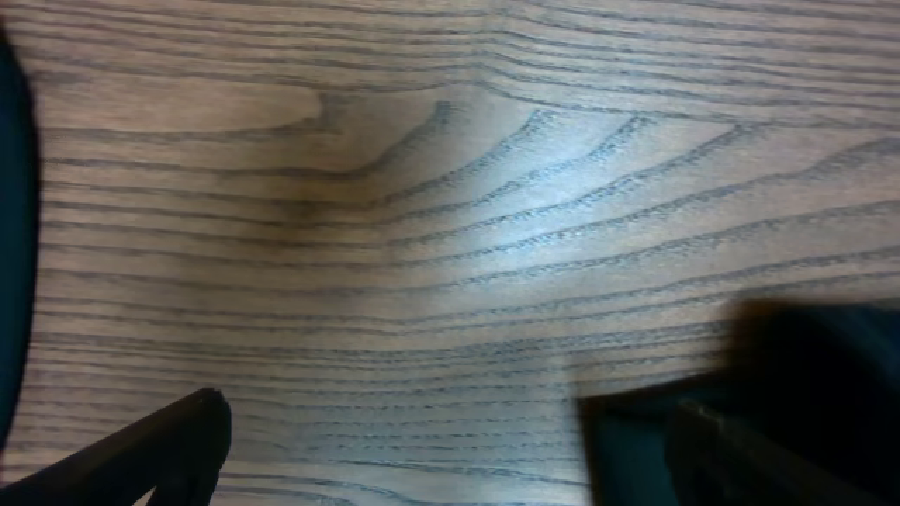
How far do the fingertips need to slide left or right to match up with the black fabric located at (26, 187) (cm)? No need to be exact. 13 to the left
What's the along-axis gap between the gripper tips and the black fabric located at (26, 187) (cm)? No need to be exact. 6
